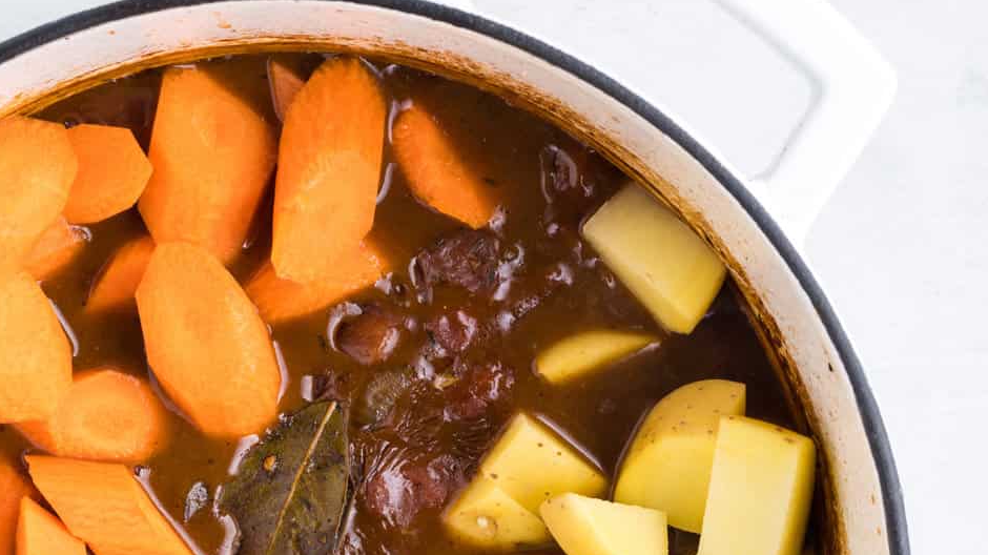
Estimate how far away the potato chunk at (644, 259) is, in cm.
94.9
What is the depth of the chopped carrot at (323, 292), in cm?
94.8
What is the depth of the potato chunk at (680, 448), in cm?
94.2
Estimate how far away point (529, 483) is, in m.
0.948
